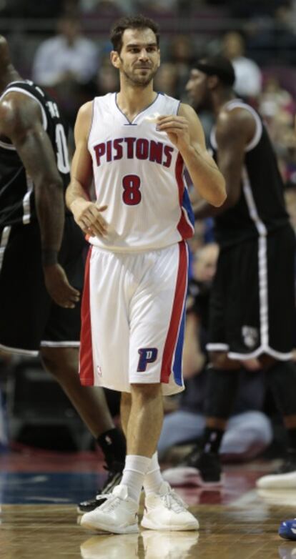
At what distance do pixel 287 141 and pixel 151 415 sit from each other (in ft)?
48.8

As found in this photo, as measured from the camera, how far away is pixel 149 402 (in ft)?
32.4

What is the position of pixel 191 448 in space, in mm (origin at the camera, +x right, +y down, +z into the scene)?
(320, 1252, 16641)

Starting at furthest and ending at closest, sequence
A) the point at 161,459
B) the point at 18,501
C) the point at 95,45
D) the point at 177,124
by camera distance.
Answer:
the point at 95,45 > the point at 161,459 > the point at 18,501 > the point at 177,124

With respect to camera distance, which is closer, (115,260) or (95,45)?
(115,260)

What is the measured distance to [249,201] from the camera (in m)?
14.1

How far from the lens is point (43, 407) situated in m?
18.6

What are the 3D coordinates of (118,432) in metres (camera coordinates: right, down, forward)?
(-0.16, 0.80, 11.80)

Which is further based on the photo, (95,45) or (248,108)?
(95,45)

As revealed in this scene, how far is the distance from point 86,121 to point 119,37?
1.51 ft

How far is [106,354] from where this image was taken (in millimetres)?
10102

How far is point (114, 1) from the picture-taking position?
33.5m

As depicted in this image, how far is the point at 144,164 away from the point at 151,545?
180cm

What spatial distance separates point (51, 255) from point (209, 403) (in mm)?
3542

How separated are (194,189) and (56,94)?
44.3 ft

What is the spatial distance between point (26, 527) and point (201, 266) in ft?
24.9

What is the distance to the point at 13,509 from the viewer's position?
1152cm

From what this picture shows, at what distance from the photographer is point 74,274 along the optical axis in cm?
1223

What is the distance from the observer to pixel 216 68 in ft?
47.2

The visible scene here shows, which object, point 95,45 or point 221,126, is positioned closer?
point 221,126

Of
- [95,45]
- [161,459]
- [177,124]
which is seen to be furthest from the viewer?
[95,45]

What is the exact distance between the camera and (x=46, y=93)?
11.9 m

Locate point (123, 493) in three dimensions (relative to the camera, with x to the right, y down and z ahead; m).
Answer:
(-0.11, 0.93, 9.73)
